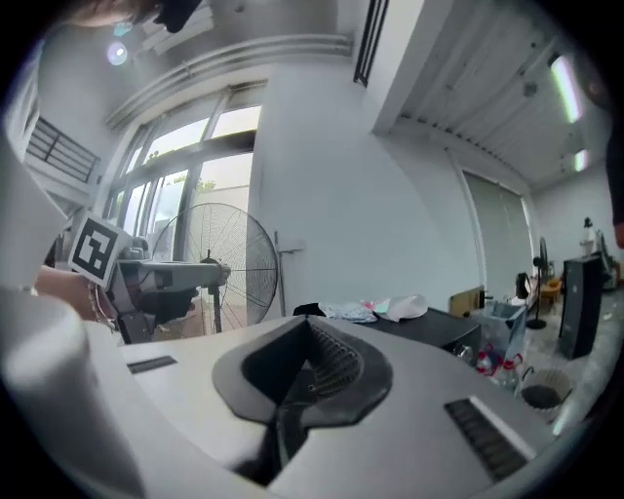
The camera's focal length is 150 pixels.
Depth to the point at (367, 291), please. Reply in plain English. The point at (367, 291) appears at a camera distance of 99.8 cm.
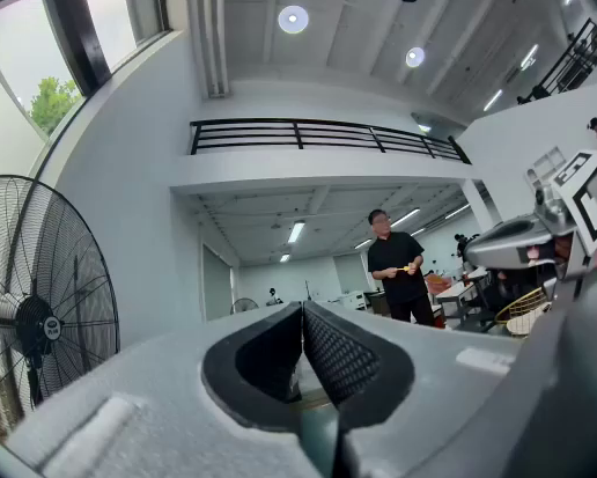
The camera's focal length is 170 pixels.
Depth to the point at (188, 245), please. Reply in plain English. The point at (188, 245) appears at a camera distance of 219.4 cm.
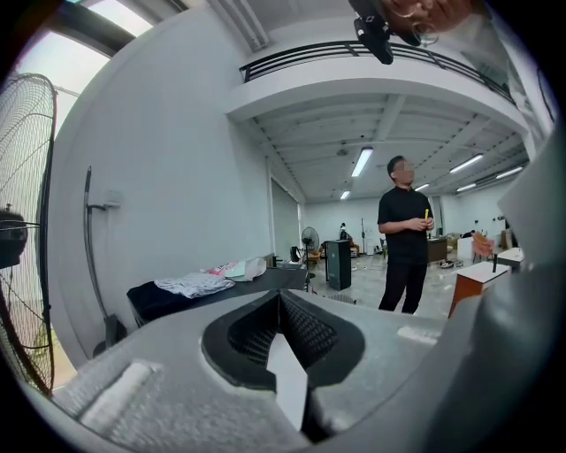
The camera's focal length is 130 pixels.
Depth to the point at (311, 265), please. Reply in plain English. The point at (311, 265) appears at a camera distance of 437.0 cm.
